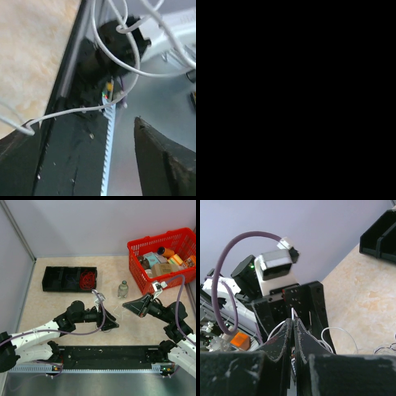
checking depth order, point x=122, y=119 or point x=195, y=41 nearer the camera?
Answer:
Point x=195, y=41 is nearer.
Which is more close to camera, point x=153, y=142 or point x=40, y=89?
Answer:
Point x=153, y=142 is the nearer one.
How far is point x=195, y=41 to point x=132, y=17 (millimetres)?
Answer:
Around 120 millimeters.
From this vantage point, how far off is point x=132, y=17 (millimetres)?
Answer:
I'd estimate 408 millimeters.
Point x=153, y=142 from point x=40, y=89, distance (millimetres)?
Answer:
Roughly 336 millimeters.
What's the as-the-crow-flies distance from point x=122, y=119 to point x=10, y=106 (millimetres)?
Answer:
I'd say 244 millimeters.
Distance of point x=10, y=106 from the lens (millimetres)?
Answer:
Looks like 365 millimeters.
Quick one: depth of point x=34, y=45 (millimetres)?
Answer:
450 millimeters or so.
